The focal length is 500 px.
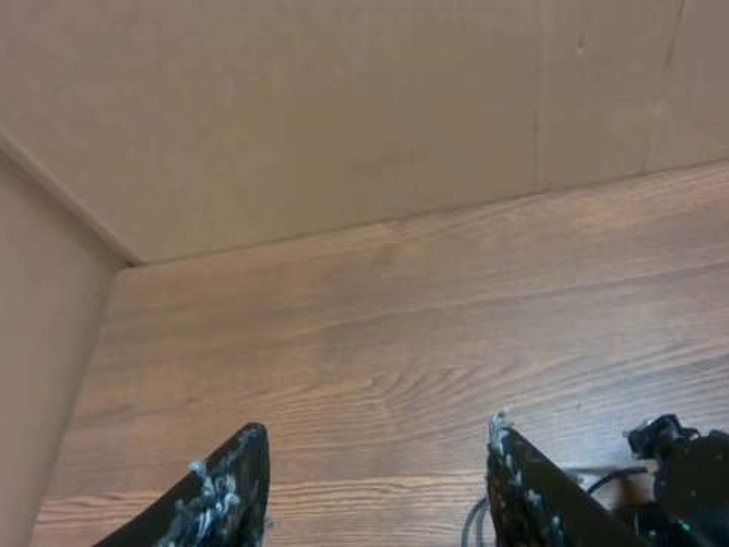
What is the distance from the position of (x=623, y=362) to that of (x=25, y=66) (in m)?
0.77

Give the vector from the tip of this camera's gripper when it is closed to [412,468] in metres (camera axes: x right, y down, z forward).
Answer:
(0.052, 0.190, 0.469)

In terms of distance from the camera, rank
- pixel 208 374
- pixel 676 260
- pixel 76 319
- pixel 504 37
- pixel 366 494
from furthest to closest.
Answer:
pixel 76 319 > pixel 208 374 > pixel 676 260 > pixel 366 494 > pixel 504 37

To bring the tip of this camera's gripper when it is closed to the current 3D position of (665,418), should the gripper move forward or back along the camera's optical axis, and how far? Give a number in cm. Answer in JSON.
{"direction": "forward", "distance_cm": 30.2}

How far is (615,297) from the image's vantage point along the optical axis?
0.60 m

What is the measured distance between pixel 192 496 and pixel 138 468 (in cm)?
70.5

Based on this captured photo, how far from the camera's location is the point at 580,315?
1.980ft

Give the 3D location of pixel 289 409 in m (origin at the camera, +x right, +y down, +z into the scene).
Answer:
(-0.098, 0.178, 0.651)

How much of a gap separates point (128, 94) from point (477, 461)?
0.59 meters

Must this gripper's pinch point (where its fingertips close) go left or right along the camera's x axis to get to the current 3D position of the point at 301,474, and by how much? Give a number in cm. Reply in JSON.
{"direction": "left", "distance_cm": 7.9}

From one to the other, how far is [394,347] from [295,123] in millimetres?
315

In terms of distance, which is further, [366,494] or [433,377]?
[433,377]

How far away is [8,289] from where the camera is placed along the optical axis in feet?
2.33

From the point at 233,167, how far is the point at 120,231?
0.26m

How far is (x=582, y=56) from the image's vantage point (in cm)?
54.3

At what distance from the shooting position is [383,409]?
613mm

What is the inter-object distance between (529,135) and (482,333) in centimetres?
26.5

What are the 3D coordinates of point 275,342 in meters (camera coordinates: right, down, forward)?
(-0.127, 0.099, 0.715)

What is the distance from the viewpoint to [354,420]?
2.023ft

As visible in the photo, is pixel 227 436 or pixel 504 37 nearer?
pixel 504 37

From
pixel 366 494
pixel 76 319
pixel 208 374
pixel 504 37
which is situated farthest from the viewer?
pixel 76 319

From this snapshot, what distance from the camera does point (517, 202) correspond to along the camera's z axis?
0.72 meters

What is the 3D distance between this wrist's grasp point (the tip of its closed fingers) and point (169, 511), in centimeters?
4.3

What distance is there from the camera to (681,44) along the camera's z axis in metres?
0.53

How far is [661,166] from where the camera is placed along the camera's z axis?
2.211 ft

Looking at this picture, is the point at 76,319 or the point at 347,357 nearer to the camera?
the point at 347,357

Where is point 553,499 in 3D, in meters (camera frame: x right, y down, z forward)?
(0.025, 0.030, 0.064)
